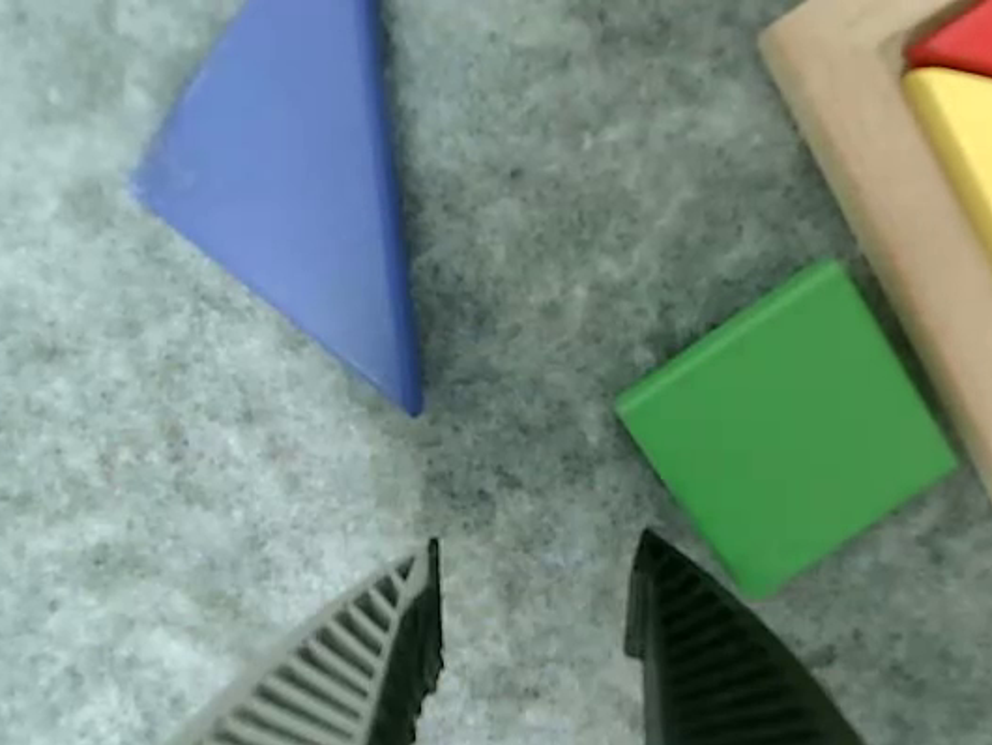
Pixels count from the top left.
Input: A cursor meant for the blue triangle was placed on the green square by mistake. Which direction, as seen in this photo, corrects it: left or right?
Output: Left
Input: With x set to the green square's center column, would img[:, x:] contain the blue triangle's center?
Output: No
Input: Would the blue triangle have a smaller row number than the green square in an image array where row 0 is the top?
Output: Yes
